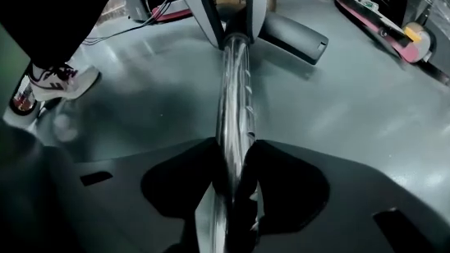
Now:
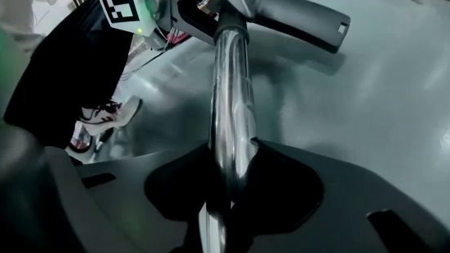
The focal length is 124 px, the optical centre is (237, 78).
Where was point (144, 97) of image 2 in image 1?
[105, 71]
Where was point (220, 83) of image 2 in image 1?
moved
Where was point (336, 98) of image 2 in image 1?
[322, 137]
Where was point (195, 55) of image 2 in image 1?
[175, 40]
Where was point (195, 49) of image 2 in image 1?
[176, 34]
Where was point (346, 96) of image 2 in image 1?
[331, 138]
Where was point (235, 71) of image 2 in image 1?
moved
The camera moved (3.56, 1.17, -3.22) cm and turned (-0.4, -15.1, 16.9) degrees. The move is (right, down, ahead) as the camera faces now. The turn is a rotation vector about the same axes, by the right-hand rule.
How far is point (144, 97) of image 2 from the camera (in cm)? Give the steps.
Same point in image 1: (105, 71)
Lens distortion: too large to triangulate
Estimated depth: about 41.3 cm
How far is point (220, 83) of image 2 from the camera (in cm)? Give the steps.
Same point in image 1: it moved, so can't triangulate
Estimated depth: about 9.9 cm
